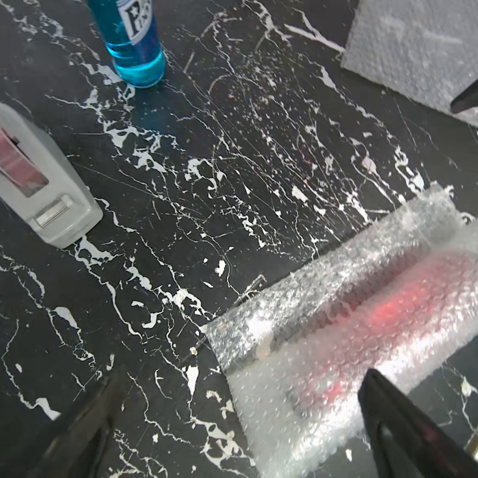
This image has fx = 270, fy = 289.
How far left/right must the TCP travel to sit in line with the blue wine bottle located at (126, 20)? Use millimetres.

left by 96

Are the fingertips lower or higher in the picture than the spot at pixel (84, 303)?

lower

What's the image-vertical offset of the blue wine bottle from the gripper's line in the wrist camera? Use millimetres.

up by 135

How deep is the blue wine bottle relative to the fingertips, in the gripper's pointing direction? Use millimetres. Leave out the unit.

207

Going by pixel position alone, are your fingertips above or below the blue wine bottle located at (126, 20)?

below

